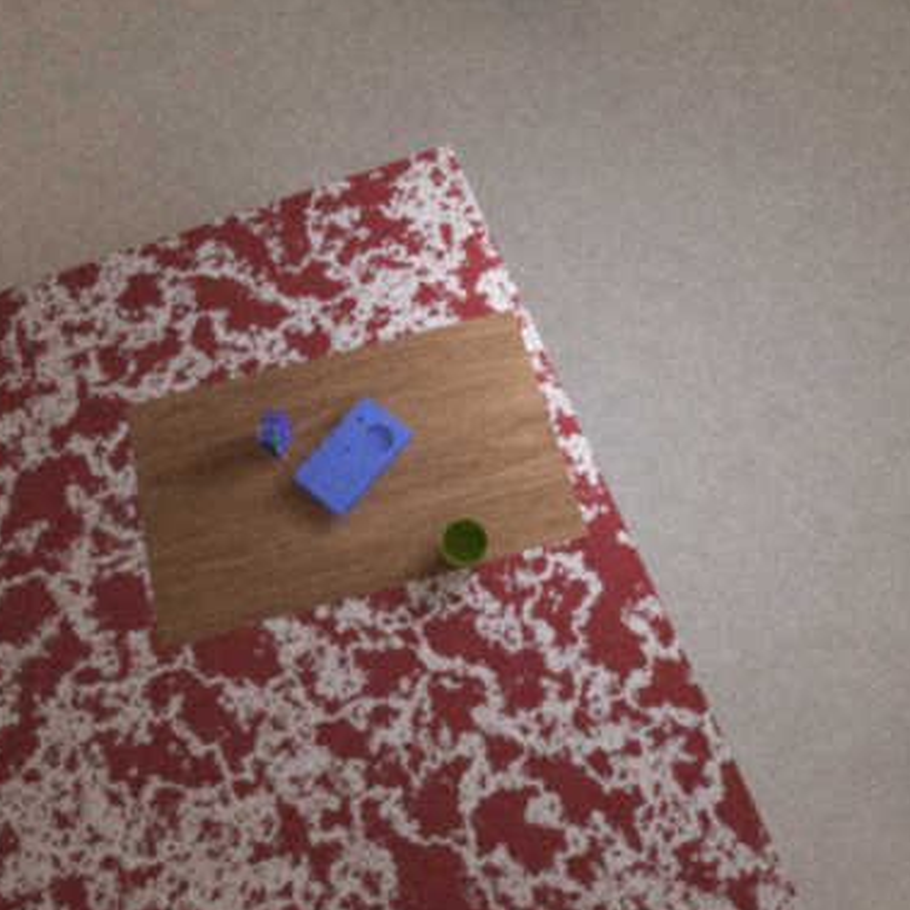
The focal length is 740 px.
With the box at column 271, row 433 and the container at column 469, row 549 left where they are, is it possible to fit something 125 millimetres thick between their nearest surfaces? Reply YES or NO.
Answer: YES
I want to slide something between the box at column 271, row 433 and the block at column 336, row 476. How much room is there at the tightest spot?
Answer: 33 millimetres
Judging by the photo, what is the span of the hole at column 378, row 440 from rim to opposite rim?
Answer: 42 millimetres
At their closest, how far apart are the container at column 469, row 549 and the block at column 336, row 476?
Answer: 121 millimetres
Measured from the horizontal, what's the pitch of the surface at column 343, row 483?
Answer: 1 deg
